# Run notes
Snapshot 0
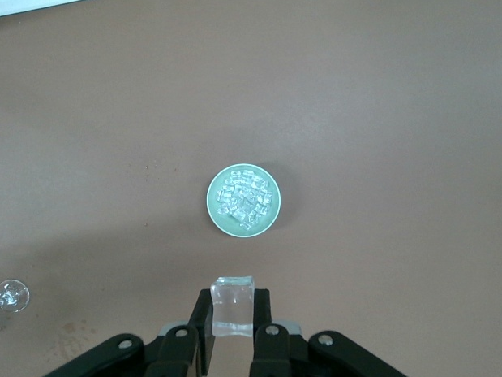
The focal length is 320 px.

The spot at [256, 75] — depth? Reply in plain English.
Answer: The photo places the spot at [256, 75] at a depth of 60.2 cm.
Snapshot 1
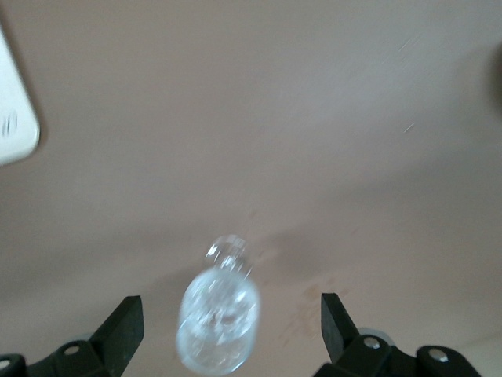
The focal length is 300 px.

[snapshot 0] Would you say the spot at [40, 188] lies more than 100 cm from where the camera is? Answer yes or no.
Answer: No.
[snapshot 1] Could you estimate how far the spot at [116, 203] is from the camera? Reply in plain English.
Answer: The camera is separated from the spot at [116, 203] by 43.7 cm.
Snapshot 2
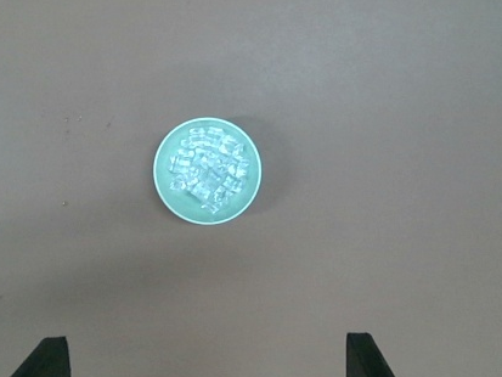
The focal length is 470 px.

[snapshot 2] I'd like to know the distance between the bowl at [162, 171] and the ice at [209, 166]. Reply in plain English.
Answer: The estimated distance from the ice at [209, 166] to the bowl at [162, 171] is 6.1 cm.
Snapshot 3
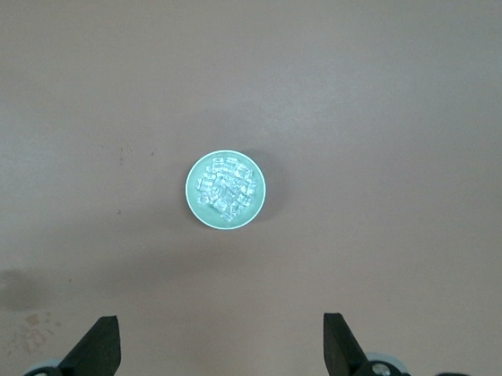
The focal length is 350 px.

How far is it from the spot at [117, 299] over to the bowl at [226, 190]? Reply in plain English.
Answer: The straight-line distance between the spot at [117, 299] and the bowl at [226, 190] is 30.3 cm.
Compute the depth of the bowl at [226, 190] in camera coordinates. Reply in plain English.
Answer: The distance between the lens and the bowl at [226, 190] is 60.7 cm.
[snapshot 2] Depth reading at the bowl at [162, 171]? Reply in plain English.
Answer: The bowl at [162, 171] appears at a camera distance of 60.5 cm.
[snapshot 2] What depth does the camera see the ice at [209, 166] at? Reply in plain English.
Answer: The ice at [209, 166] is at a depth of 61.0 cm.
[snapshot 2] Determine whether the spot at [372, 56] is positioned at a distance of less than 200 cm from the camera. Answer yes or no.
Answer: Yes.
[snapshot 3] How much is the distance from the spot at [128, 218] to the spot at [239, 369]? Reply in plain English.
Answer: A straight line from the spot at [128, 218] to the spot at [239, 369] would be 36.6 cm long.
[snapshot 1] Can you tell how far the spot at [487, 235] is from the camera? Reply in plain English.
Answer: In camera coordinates, the spot at [487, 235] has a depth of 44.8 cm.
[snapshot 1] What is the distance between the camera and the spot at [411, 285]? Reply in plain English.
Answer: The range from the camera to the spot at [411, 285] is 45.5 cm.
